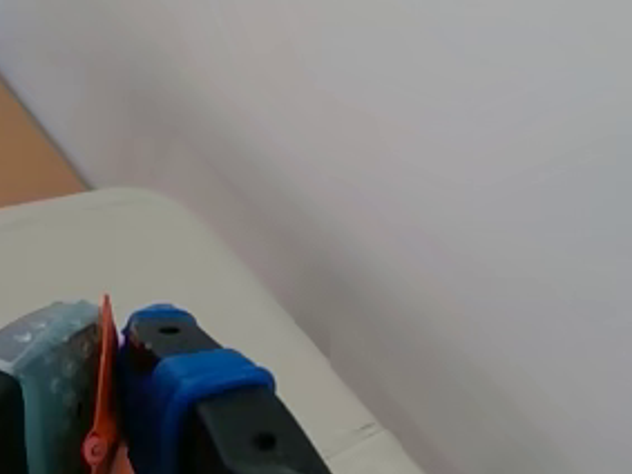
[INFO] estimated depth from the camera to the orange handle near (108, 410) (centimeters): 12.1
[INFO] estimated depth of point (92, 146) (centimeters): 100.7
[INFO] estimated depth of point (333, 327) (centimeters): 82.0
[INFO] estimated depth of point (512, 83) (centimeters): 66.3
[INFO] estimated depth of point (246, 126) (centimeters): 84.3
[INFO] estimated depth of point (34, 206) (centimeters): 62.3
